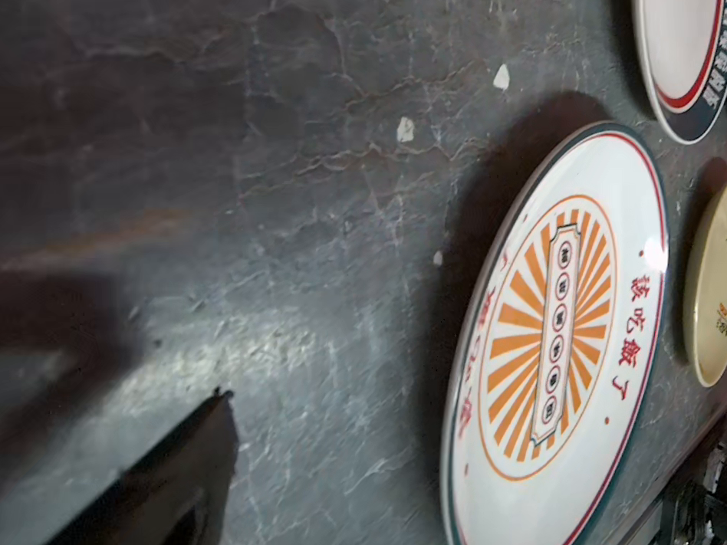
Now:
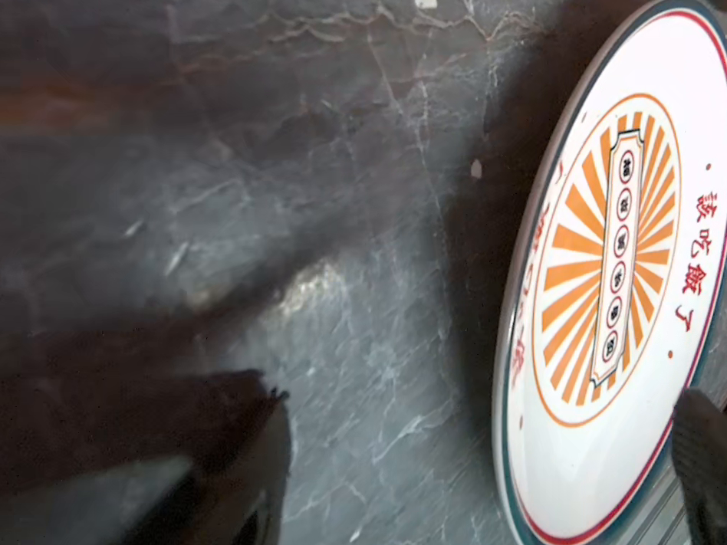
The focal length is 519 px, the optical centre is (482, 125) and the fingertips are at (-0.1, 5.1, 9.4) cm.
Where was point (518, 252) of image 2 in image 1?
[466, 325]
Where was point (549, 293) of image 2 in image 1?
[494, 360]
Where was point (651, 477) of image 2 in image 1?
[586, 531]
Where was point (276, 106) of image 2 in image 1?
[297, 217]
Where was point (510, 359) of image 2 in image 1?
[457, 414]
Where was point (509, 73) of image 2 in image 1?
[467, 183]
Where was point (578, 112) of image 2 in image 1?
[520, 212]
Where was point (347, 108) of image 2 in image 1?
[344, 216]
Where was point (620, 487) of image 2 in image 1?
[557, 537]
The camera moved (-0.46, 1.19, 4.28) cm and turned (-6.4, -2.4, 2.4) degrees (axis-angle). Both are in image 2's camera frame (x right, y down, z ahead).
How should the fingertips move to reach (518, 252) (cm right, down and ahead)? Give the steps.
Same point in image 1: (466, 325)
Lens distortion: small, but non-square pixels can throw off triangulation
Estimated depth ≈ 11.8 cm
Right of the camera ≈ 0.8 cm
Down from the camera ≈ 2.7 cm
From the fingertips = (right, down, depth) − fingertips = (0.8, 2.7, 11.8) − (-0.1, 5.1, 9.4) = (0.9, -2.4, 2.4) cm
Between the fingers? no
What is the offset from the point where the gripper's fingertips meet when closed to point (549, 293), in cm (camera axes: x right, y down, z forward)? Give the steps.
Same point in image 1: (494, 360)
Lens distortion: small
With the camera's turn undone = (494, 360) rotated by (6.4, 2.4, -2.4) degrees = (523, 293)
Disparity in x = 523 − 549 = -26 px
Pixels from centre = 523 − 482 = 41 px
Depth = (focal length × move right − pixels from centre × move ahead) ÷ disparity = (519 × (-0.46) − 41 × 4.28) ÷ (-26) = (-238.74 − 175.48) ÷ (-26) = -414.22 ÷ (-26) = 15.9 cm
Right of the camera ≈ 2.0 cm
Down from the camera ≈ 4.8 cm
From the fingertips = (right, down, depth) − fingertips = (2.0, 4.8, 15.9) − (-0.1, 5.1, 9.4) = (2.1, -0.3, 6.5) cm
Between the fingers? no
